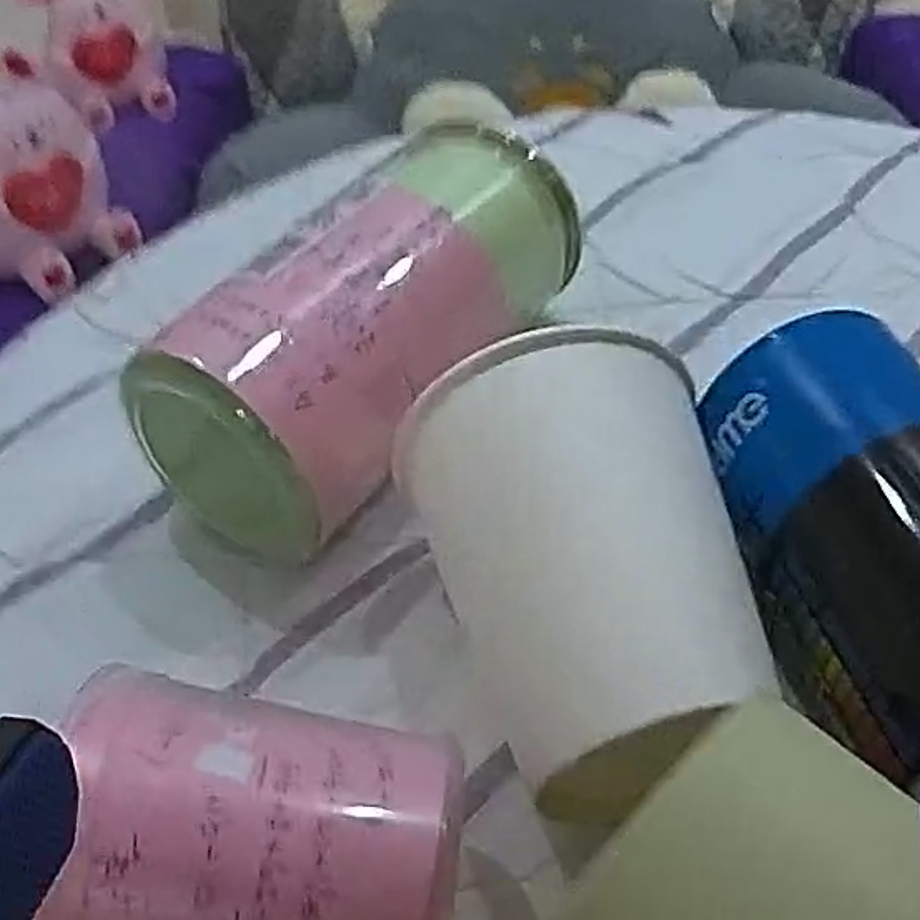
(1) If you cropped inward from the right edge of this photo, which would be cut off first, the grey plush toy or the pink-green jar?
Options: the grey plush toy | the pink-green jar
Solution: the grey plush toy
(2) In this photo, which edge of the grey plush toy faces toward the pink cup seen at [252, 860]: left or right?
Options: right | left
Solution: left
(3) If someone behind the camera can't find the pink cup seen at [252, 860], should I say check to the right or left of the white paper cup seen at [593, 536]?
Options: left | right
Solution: left
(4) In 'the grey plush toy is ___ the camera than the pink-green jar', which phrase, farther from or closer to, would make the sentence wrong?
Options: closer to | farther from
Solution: closer to
